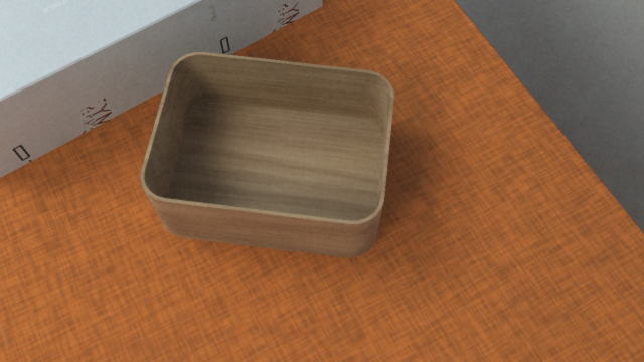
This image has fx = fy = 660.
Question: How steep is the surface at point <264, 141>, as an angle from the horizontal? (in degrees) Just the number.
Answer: 0

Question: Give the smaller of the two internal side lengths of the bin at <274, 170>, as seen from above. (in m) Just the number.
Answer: 0.08

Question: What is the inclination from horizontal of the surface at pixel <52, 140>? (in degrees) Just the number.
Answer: 90

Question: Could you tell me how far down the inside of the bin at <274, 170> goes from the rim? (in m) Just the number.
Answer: 0.04

